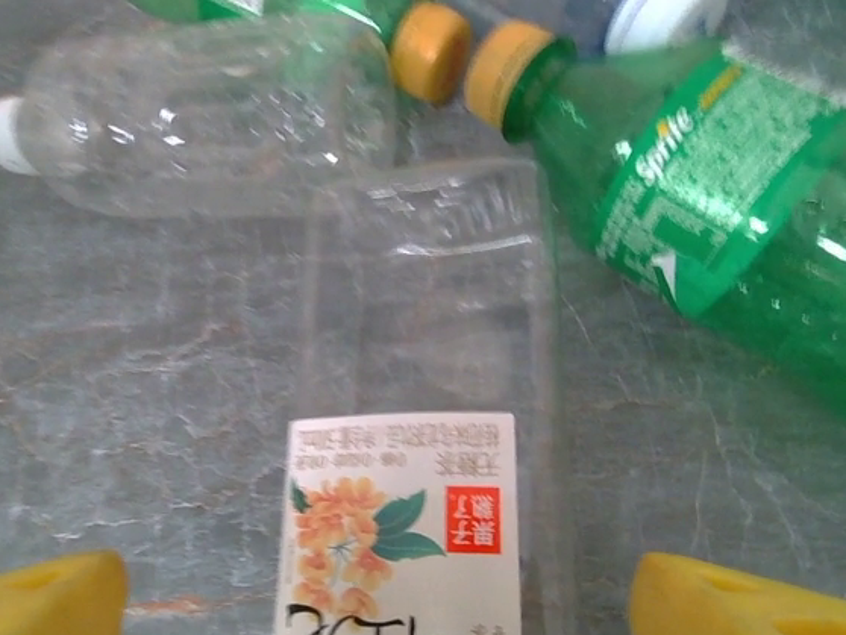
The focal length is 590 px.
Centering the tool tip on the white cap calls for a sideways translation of 14.6 cm to the left.
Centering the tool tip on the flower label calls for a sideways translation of 0.6 cm to the right.
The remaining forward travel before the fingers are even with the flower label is 2.3 cm.
